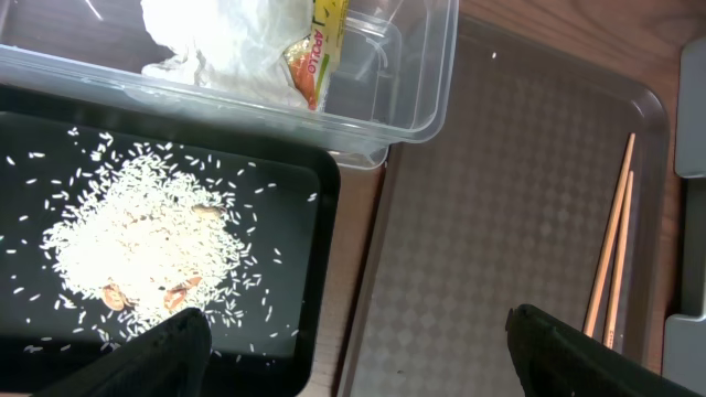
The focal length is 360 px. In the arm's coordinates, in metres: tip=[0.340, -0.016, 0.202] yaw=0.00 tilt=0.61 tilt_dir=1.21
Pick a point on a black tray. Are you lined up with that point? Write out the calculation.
Black tray: at (38, 115)
Where the gripper would land if lowered straight down: (293, 266)
Error right in the picture ~ -0.191 m
Error up in the picture ~ 0.112 m
Picture right, in the arm's axes = (cos(yaw), sin(yaw)) = (cos(0.00), sin(0.00)) = (1.000, 0.000)
Picture up, in the arm's axes = (-sin(yaw), cos(yaw)) = (0.000, 1.000)
Move = error right * picture right + error up * picture up = -0.191 * (1.000, 0.000) + 0.112 * (0.000, 1.000) = (-0.191, 0.112) m
Target = tip + move = (0.340, -0.016) + (-0.191, 0.112) = (0.149, 0.096) m
Length of the move = sqrt((-0.191)**2 + 0.112**2) = 0.221 m
Lined up (within 0.02 m)? 0.221 >= 0.02, so no
